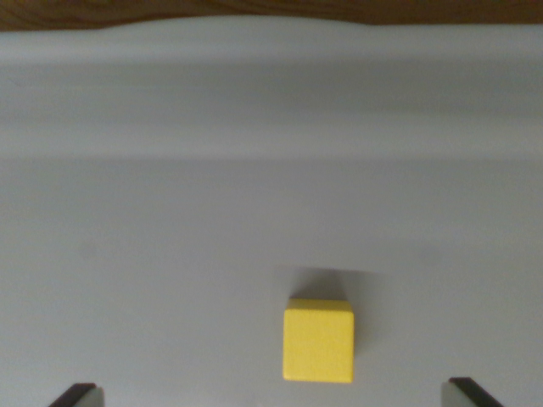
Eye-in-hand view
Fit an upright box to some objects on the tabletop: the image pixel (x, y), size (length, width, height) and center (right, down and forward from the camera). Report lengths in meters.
- yellow wooden block: [318, 335], [0.047, 0.043, 0.041], [0.031, 0.088, 0.345] m

